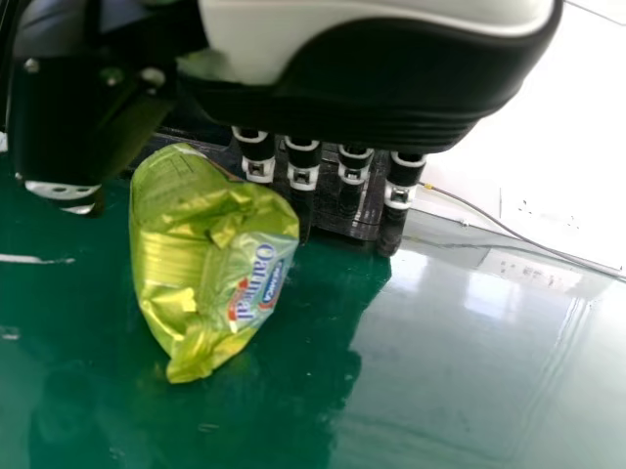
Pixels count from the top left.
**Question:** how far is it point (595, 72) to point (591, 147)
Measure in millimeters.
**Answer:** about 163 mm

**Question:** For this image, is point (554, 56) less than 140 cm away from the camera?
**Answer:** yes

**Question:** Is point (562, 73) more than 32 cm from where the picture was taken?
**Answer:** yes

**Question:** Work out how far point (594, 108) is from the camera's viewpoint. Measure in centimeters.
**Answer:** about 63.0 cm

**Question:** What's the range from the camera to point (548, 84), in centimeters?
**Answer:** about 64.9 cm

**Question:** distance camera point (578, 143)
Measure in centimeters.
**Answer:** about 64.9 cm

